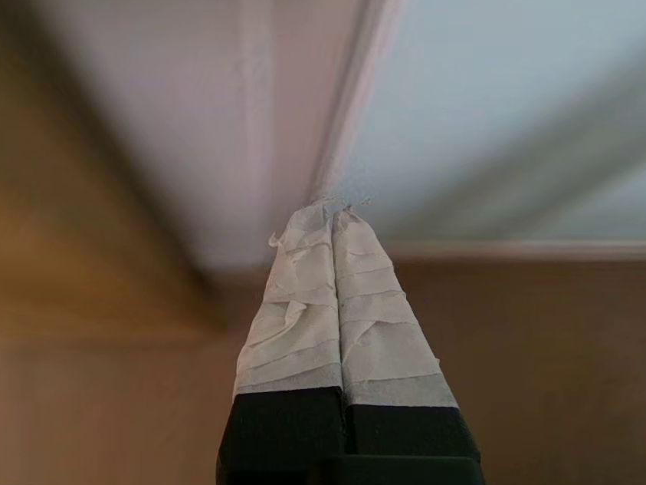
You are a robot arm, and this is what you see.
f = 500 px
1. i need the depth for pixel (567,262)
91.0 cm
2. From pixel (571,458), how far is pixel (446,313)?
30.0 cm
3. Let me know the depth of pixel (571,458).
84.5 cm
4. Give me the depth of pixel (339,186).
55.3 cm
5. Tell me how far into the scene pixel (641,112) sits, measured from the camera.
41.6 cm
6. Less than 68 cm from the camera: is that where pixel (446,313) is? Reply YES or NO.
NO
